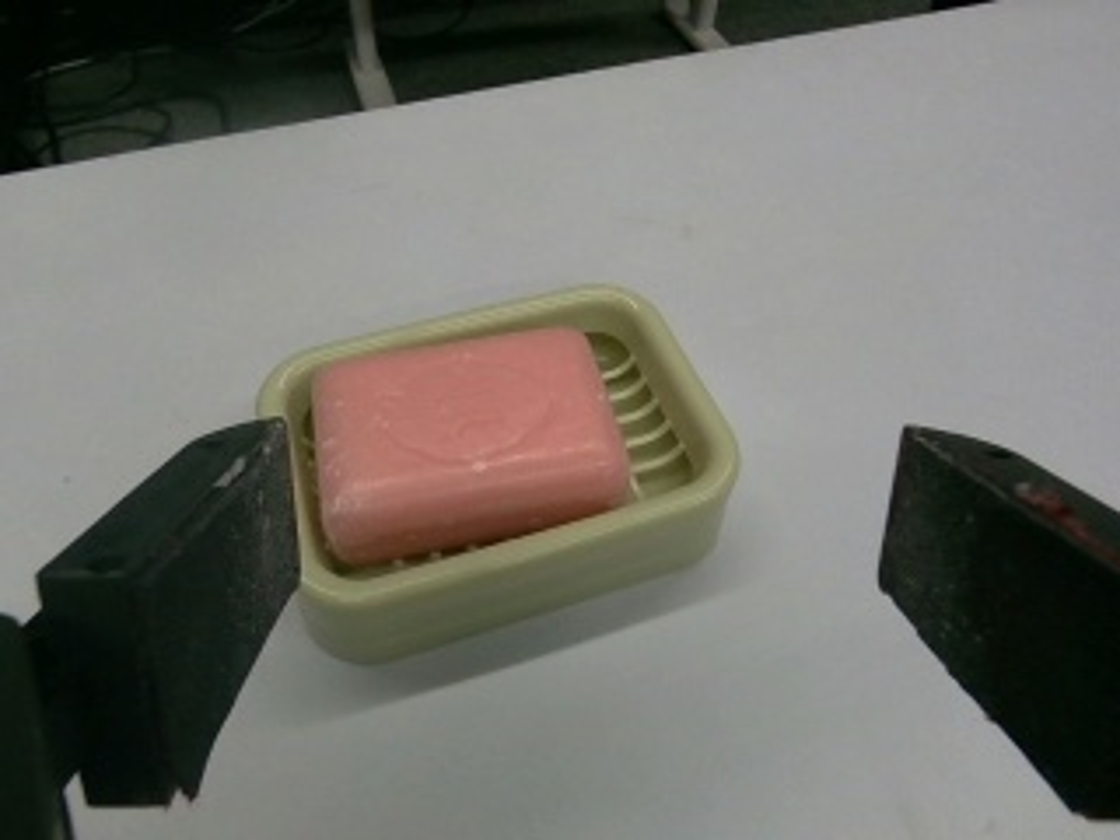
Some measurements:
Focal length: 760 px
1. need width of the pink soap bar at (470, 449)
about 73 millimetres
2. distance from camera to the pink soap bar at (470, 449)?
about 188 millimetres
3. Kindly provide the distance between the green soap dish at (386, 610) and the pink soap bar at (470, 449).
about 43 millimetres
